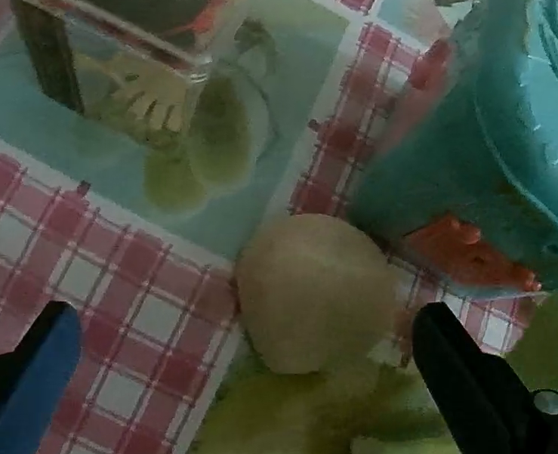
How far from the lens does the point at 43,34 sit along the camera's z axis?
0.331 ft

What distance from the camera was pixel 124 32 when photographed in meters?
0.09

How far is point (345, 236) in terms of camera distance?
143 mm

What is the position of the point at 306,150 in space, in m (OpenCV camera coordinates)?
(0.010, -0.027, 0.164)

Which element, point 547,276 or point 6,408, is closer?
point 6,408

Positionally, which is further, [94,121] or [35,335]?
[94,121]

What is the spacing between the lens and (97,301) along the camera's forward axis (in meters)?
0.13

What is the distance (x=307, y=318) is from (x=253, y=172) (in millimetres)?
53

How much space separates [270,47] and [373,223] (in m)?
0.08

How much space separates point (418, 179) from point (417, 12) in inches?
4.68

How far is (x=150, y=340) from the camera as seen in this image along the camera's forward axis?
0.13m

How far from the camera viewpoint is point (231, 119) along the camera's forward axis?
0.16 metres

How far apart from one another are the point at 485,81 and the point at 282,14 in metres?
0.11

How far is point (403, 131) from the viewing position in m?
0.13

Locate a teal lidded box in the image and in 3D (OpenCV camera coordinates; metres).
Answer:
[533,146], at (0.052, -0.015, 0.083)

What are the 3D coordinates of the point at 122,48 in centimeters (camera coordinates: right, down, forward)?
(-3.5, -4.0, 9.5)

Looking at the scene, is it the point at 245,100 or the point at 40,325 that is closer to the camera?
the point at 40,325

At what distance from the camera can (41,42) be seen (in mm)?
105

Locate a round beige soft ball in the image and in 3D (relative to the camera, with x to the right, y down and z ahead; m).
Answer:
(314,290), at (0.010, 0.019, 0.135)
